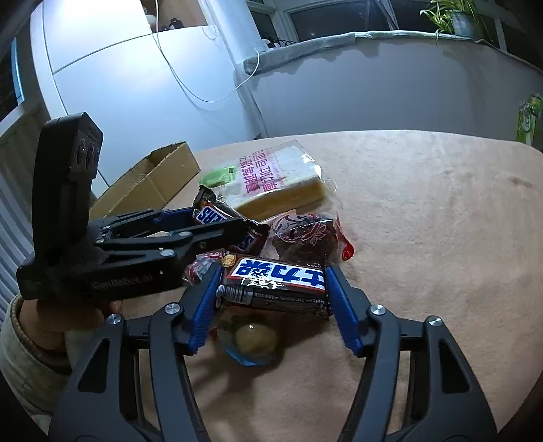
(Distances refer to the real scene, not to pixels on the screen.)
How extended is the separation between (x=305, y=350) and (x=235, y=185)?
0.512 feet

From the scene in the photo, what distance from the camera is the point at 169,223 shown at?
0.17 metres

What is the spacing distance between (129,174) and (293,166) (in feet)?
1.27

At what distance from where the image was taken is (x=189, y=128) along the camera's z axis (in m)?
0.54

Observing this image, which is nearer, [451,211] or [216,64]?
[451,211]

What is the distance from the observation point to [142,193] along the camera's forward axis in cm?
27.0

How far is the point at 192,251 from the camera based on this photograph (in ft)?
0.37

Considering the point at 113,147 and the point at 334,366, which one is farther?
the point at 113,147

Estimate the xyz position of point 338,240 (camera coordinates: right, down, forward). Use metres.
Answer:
(0.043, 0.017, 0.132)

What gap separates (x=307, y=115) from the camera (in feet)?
2.30

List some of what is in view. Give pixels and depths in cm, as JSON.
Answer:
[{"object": "red-wrapped snack", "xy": [305, 238], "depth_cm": 13.6}, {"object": "tan table", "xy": [424, 211], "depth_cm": 14.8}]

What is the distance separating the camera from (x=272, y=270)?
10.9 cm

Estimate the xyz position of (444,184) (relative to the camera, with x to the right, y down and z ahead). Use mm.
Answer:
(174, -31, 158)

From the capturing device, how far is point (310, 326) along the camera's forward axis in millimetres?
115

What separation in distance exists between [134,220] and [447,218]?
0.27 metres

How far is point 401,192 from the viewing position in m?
0.17

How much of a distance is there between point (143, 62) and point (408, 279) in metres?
0.66
